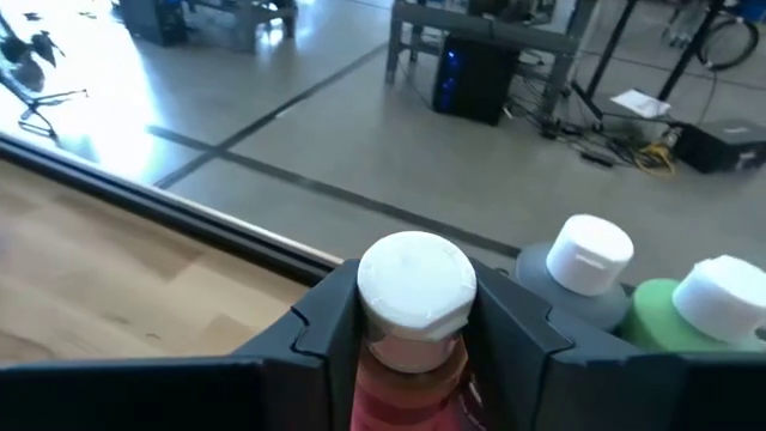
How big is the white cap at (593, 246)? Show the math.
Actual size ≈ 3.2 cm
Opposite edges: (571, 290), (607, 221)
Size in pixels = √((607 - 571)² + (290 - 221)²) = 78 px
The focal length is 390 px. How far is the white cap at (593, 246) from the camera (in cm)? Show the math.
Distance = focal length · actual size / size in pixels = 390 · 3.2 / 78 = 16.0 cm
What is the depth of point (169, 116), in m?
2.227
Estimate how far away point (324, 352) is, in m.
0.060
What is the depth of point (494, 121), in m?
2.499
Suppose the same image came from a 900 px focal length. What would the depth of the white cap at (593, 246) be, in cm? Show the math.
Distance = focal length · actual size / size in pixels = 900 · 3.2 / 78 = 36.9 cm
